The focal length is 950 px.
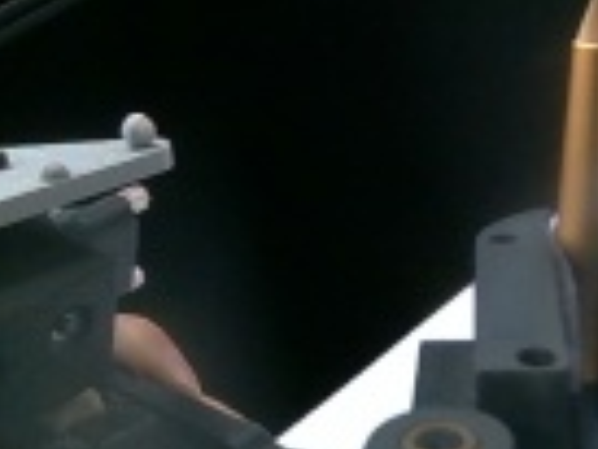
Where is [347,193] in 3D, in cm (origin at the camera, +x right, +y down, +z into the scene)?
(8.1, -4.8, 151.4)

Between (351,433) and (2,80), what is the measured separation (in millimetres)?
936

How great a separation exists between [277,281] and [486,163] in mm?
415

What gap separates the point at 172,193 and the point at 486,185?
0.526 m

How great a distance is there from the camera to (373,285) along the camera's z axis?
153.7 cm

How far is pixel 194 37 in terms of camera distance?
142.3 centimetres

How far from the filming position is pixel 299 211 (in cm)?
148.8

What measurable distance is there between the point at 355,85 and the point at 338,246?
257 mm

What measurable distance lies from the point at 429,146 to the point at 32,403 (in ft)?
4.648

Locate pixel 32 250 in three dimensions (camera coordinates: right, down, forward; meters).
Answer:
(-0.044, 0.004, 0.174)

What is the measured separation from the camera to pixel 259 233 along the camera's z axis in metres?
1.467

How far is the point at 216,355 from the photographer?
1452 mm

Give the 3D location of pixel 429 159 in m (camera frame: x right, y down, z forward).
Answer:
(0.219, -0.109, 1.563)

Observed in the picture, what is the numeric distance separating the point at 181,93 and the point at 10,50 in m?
0.224

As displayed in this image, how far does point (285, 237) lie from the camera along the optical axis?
4.862ft

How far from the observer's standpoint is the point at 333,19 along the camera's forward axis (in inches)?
59.33

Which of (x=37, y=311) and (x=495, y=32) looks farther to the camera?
(x=495, y=32)

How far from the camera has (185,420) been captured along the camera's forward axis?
7.58 inches

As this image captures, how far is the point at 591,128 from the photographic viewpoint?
0.301ft
